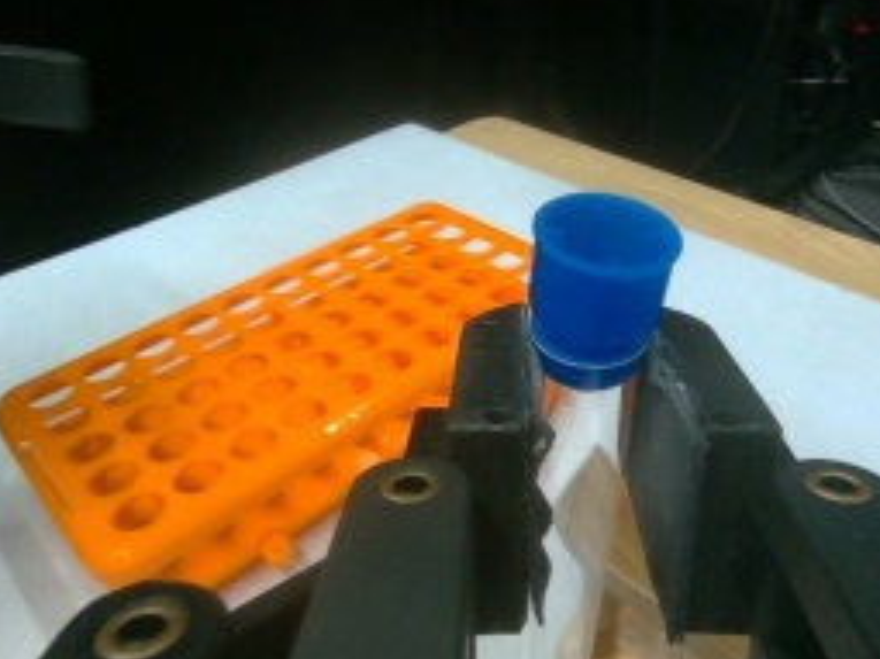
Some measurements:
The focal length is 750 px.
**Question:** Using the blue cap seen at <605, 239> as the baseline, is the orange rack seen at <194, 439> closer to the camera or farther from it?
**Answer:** farther

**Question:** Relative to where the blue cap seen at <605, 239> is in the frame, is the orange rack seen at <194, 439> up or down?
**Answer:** down

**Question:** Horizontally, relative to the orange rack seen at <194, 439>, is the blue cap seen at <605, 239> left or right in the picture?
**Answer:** right

